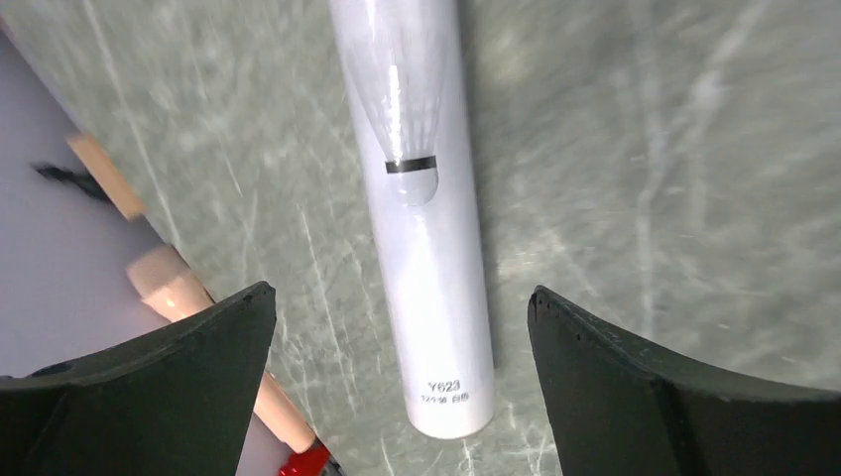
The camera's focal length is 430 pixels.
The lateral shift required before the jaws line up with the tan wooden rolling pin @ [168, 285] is 20.5 centimetres left.
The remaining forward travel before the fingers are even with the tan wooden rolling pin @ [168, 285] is 11.3 centimetres.
